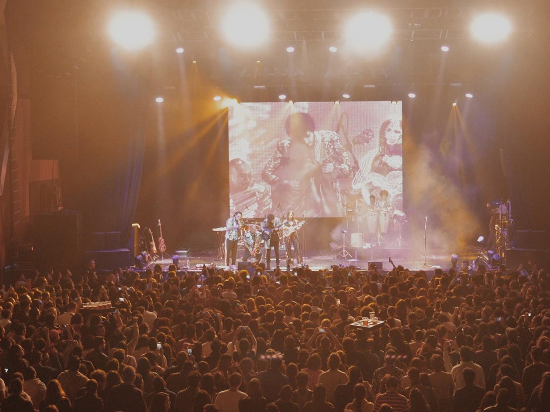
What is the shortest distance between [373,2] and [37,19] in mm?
8273

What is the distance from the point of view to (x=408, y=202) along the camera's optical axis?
1027 inches

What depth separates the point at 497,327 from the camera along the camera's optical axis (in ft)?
30.0

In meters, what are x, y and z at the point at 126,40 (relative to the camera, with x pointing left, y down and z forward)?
(3.62, -4.04, 18.14)

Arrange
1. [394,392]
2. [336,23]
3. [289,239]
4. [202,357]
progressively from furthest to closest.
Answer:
[289,239], [336,23], [202,357], [394,392]

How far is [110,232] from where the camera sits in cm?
2115

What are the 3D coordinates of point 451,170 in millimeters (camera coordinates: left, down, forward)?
(-6333, -1266, 25992)

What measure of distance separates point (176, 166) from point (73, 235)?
298 inches

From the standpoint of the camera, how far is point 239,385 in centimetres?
727

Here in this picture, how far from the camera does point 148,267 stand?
851 inches

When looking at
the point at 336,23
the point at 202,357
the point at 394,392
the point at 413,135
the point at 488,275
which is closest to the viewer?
the point at 394,392

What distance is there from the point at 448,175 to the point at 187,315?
1779 cm

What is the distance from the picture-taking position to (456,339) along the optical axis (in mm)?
8982

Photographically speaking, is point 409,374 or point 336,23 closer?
point 409,374

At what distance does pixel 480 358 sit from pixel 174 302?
5015 millimetres

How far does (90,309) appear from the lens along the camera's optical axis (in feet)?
36.3

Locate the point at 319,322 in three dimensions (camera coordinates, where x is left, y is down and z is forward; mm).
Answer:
(-646, 1680, 10499)

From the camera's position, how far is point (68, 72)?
62.0 ft

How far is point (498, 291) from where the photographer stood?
11759 millimetres

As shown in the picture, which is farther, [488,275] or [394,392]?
[488,275]

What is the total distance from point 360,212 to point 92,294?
1299cm

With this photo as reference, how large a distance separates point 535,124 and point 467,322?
11.7m

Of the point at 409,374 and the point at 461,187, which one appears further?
the point at 461,187
